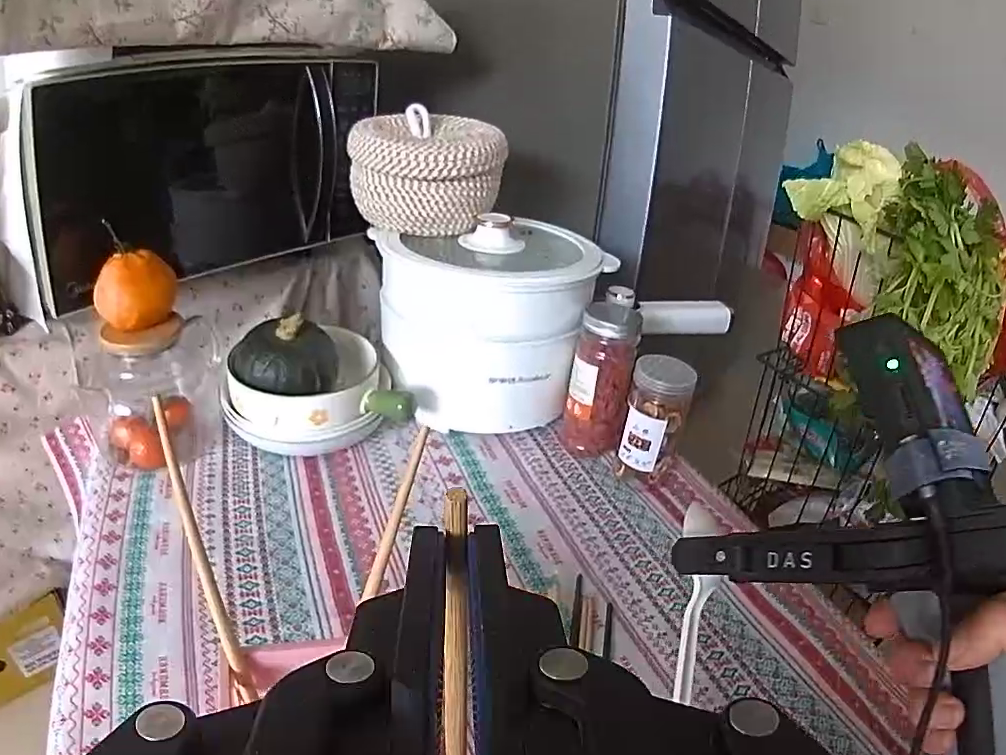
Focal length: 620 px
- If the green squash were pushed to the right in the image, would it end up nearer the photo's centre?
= yes
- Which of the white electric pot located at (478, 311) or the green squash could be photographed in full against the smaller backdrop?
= the green squash
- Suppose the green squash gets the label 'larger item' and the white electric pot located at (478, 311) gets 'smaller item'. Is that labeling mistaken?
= yes
